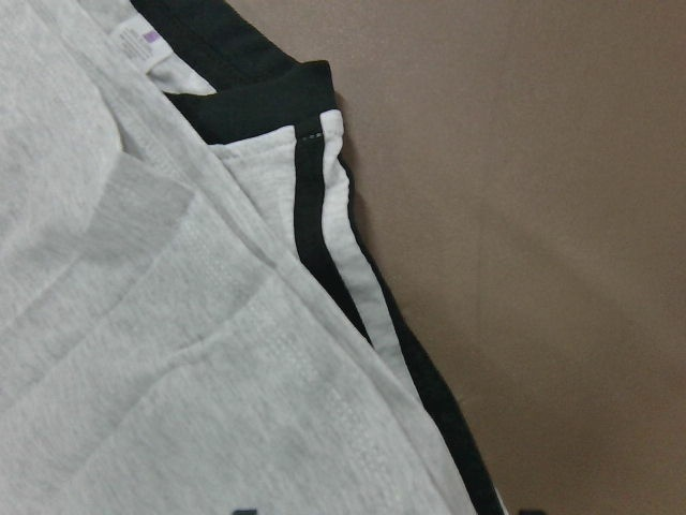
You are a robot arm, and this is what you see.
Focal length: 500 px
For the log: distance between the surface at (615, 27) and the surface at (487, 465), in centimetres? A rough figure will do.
My estimate is 16cm.
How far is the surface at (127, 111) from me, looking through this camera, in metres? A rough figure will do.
Around 0.21m.
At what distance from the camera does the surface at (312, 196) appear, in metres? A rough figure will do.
I'd estimate 0.18m.
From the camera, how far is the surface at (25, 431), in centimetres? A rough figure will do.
That's 20cm.
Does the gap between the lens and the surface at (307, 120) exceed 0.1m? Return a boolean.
true
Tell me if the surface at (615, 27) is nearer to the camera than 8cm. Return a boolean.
false
